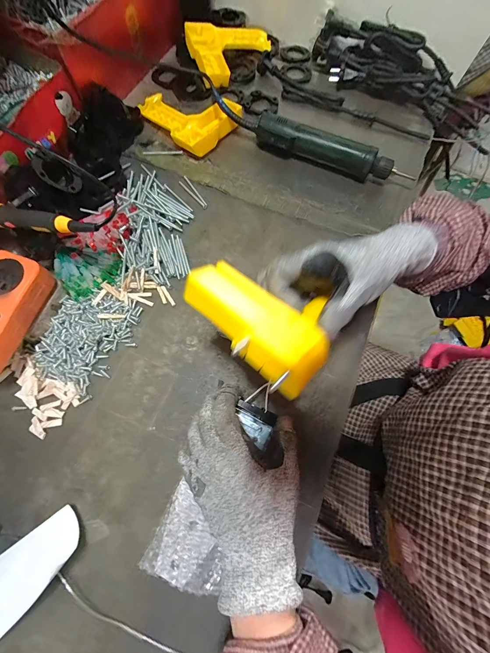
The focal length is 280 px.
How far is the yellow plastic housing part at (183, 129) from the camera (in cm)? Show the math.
Edge pixels: (138, 105), (241, 115)
Physical size: about 16.9 cm
Apparent size = sqrt((241 - 138)^2 + (115 - 105)^2) = 103 px
Depth = focal length * physical size / apparent size = 280 * 16.9 / 103 = 45.9 cm
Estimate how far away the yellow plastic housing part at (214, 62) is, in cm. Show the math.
Edge pixels: (186, 46), (271, 46)
Physical size: about 15.1 cm
Apparent size = 271 - 186 = 85 px
Depth = focal length * physical size / apparent size = 280 * 15.1 / 85 = 49.7 cm
